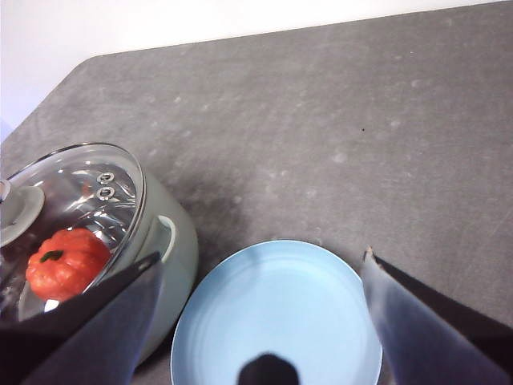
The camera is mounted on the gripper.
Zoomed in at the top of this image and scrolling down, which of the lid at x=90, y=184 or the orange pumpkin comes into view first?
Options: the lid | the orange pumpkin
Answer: the lid
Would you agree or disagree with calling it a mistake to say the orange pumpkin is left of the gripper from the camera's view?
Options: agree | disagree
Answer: disagree
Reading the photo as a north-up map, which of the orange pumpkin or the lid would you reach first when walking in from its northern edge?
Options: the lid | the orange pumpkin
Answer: the lid
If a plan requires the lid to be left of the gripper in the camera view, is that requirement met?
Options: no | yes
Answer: yes
